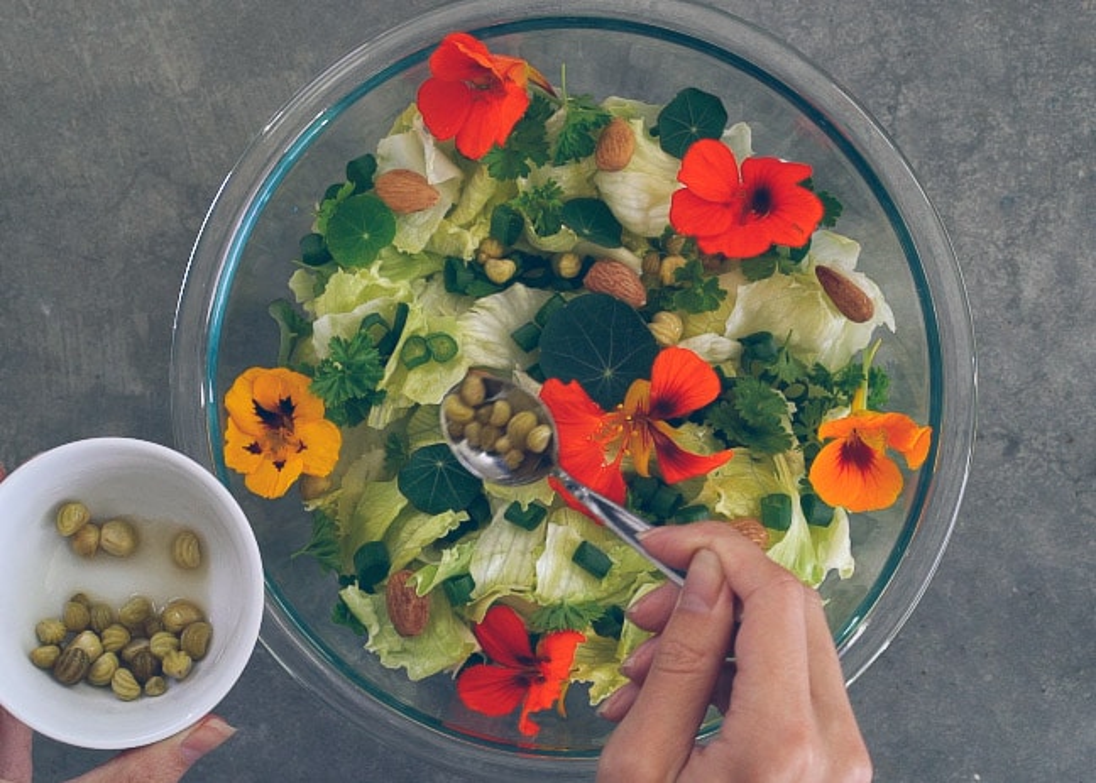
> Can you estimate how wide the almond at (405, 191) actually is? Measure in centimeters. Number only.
1.5
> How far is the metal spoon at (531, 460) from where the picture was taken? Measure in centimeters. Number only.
55.8
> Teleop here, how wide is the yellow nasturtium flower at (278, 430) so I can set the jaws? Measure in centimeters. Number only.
3.9
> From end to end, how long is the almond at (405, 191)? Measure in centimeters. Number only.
2.2
